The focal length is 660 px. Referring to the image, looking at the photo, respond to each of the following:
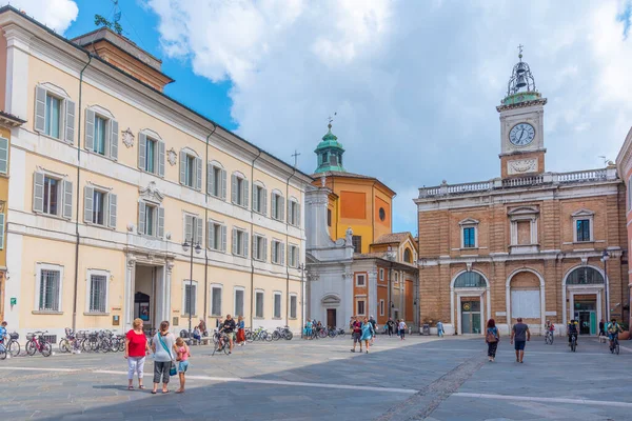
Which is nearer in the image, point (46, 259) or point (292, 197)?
point (46, 259)

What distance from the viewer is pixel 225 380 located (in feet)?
50.8

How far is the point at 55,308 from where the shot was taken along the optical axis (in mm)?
25672

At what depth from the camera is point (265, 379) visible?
15.9 metres

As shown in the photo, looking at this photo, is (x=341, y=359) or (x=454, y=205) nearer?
(x=341, y=359)

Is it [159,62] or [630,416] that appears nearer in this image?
[630,416]

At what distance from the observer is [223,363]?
66.5 feet

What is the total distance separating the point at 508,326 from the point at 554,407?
136 feet

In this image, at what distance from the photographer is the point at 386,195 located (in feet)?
222

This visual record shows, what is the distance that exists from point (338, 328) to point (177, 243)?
24.4m

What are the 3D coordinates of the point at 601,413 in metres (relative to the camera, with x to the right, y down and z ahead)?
(4.77, 3.38, 10.99)

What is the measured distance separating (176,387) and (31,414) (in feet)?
12.6

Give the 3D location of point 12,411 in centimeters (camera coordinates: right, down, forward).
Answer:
(-496, 328, 1077)

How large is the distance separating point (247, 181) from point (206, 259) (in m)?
6.68

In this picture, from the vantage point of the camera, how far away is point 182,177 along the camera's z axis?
34812 mm

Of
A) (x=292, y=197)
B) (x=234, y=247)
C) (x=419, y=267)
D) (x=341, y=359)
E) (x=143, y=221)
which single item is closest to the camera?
(x=341, y=359)

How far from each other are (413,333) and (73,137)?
1505 inches

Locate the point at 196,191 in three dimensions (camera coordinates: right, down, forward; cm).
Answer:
(-650, -106, 3584)

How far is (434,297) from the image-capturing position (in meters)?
54.9

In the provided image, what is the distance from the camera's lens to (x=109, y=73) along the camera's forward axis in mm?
29359

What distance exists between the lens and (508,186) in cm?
5306

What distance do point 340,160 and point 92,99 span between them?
4499cm

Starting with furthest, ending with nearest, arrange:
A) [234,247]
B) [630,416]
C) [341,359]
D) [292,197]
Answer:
[292,197], [234,247], [341,359], [630,416]
